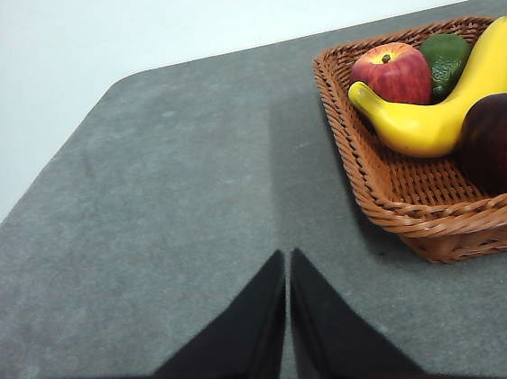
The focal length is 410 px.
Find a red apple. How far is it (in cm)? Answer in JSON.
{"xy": [394, 68], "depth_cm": 33.2}
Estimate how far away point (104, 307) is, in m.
0.281
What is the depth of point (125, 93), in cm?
65.2
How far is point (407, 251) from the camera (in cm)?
26.8
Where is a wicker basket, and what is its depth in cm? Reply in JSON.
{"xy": [481, 219], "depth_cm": 20.4}
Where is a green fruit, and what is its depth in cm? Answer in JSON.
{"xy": [445, 50], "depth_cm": 37.4}
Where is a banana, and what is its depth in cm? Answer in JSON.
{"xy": [417, 130], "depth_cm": 29.5}
